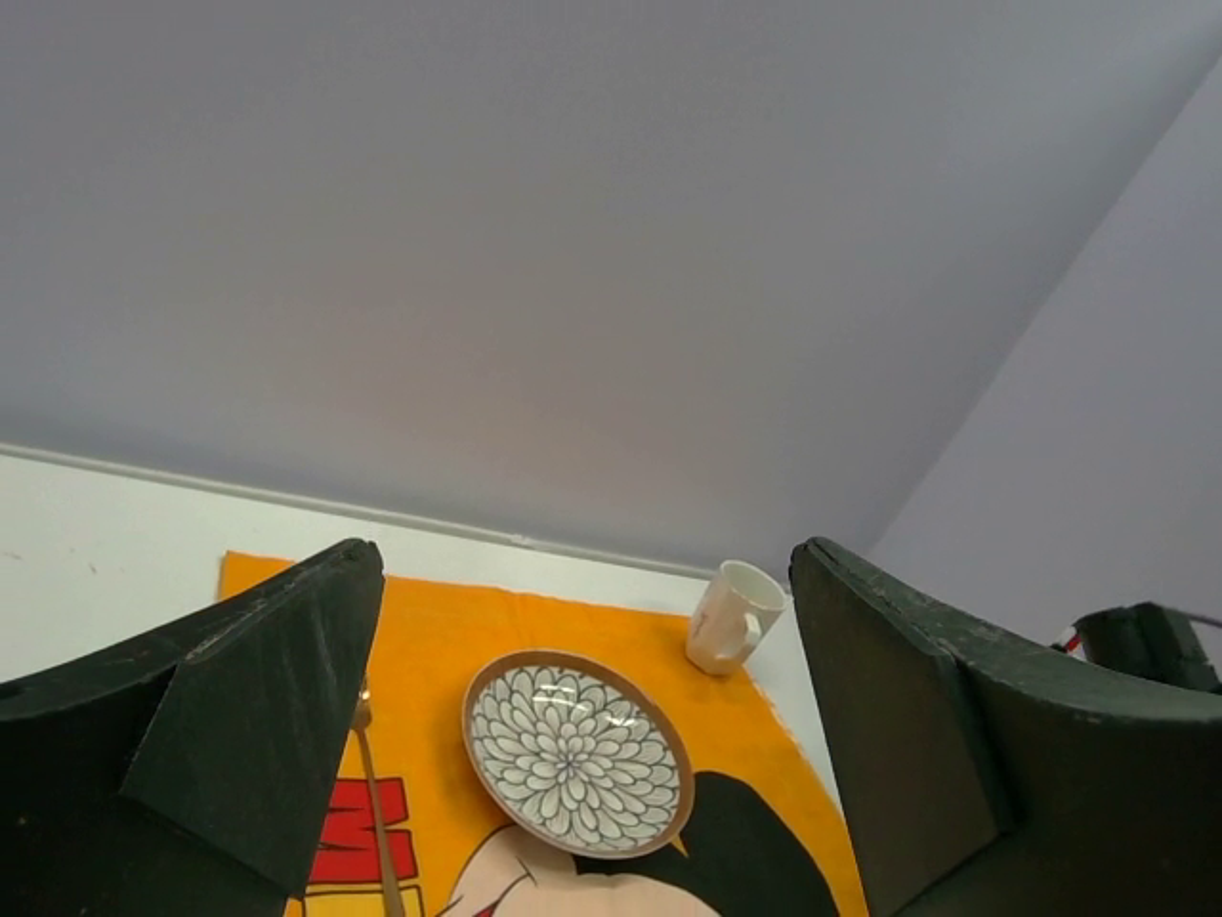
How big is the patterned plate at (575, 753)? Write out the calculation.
Physical span ≈ 20.3 cm
Opposite edges: (483, 669), (669, 839)
Span in the image = √((669 - 483)² + (839 - 669)²) = 252 px
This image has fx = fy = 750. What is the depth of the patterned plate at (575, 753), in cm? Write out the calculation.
Depth = focal length · physical span / span in the image = 750 · 20.3 / 252 = 60.4 cm
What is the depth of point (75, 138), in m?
0.57
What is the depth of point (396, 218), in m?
0.68
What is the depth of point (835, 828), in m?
0.70
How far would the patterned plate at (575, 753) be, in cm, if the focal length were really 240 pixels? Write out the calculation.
Depth = focal length · physical span / span in the image = 240 · 20.3 / 252 = 19.3 cm
